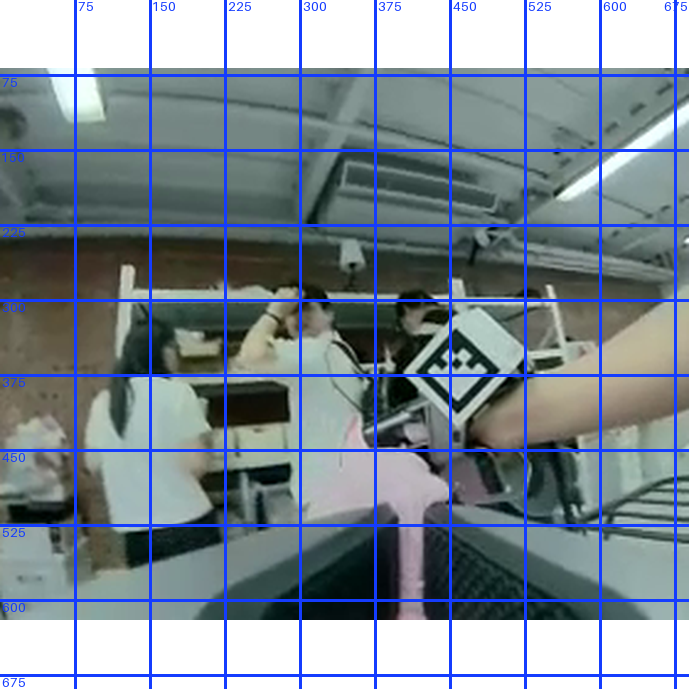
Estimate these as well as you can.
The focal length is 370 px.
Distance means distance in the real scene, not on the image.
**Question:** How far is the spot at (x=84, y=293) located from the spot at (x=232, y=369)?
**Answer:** roughly 133 cm

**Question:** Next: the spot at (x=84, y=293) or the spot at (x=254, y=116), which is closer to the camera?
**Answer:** the spot at (x=254, y=116)

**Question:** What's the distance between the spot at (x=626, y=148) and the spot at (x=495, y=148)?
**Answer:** roughly 90 cm

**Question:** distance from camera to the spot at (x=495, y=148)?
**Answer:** roughly 228 cm

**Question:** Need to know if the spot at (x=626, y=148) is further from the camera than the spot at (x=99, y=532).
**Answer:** no

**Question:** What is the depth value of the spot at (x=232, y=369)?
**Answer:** roughly 185 cm

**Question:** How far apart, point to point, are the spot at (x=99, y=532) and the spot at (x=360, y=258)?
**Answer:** roughly 230 cm

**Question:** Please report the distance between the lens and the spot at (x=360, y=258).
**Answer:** roughly 226 cm

